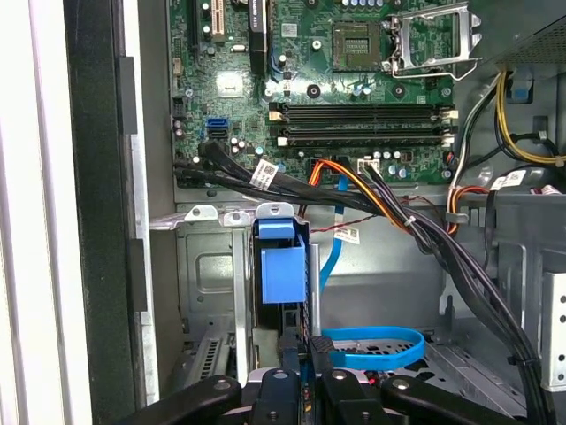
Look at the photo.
- Relative to the spot at (80, 335), how far back does the spot at (343, 325) sit? [cm]
- 18.9 centimetres
- hey which is further back, the point located at (208, 266) or the point located at (281, 274)
- the point located at (208, 266)
- 20 centimetres: is the spot at (226, 391) farther than that from the camera? (yes/no)
- no
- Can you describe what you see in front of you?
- I'm looking into an open metal computer case with a green motherboard at the top and an open metal latch beside its processor socket. Bundled black cables with some yellow, orange and red wires cross the middle, and there is a blue plastic piece and a blue cable below them. My black gripper reaches in from the bottom of the view.
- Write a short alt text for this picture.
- An open desktop computer case showing a green circuit board, bundled wires and blue plastic parts, with a black gripper at the bottom edge.
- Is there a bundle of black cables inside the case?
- Yes, a thick bundle of black cables runs across the inside of the case.
- the depth at the spot at (330, 82)? [cm]
- 30.3 centimetres
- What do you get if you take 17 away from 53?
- Thirty-six.
